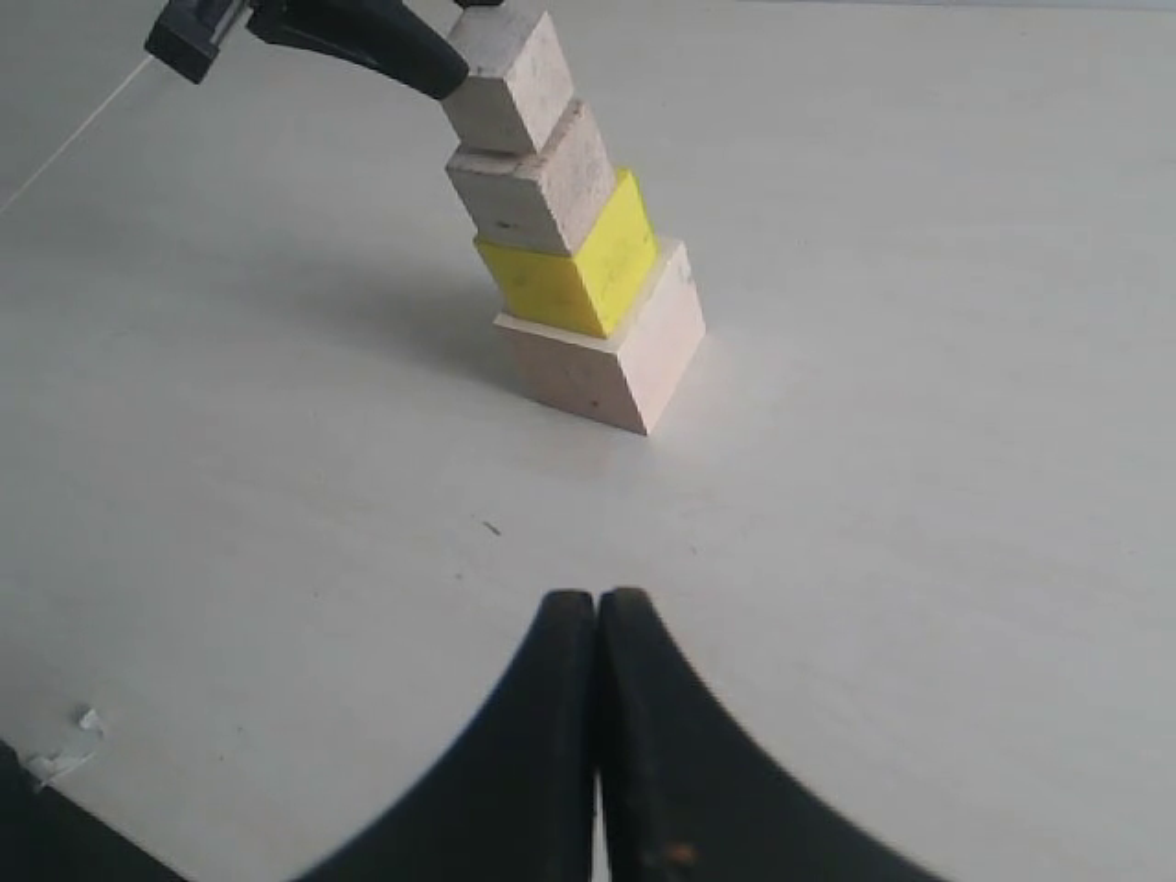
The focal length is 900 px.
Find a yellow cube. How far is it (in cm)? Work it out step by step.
Position in the image: (581, 293)
Endpoints: (506, 304), (653, 233)
Size in pixels = √((653 - 506)² + (304 - 233)²) = 163 px
True size ≈ 8.5 cm
Depth = focal length · true size / size in pixels = 900 · 8.5 / 163 = 46.9 cm
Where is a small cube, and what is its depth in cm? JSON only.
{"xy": [511, 100], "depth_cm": 35.4}
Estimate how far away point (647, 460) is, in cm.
51.3
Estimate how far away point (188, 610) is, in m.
0.542
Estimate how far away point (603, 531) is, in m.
0.495
